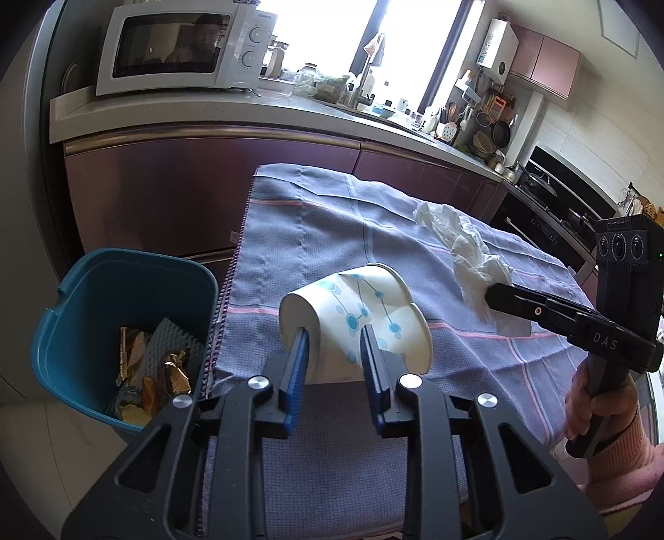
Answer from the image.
At what distance from the camera does the blue-dotted white paper cup at pixel (353,320) appear? Roughly is fine. The blue-dotted white paper cup at pixel (353,320) sits about 13 centimetres away.
what is distance of point (423,273) to the camera
Roughly is fine. 28 centimetres or so.
Does the grey checked worktop cloth at pixel (333,232) appear deeper in the image than point (319,402)? Answer yes or no. yes
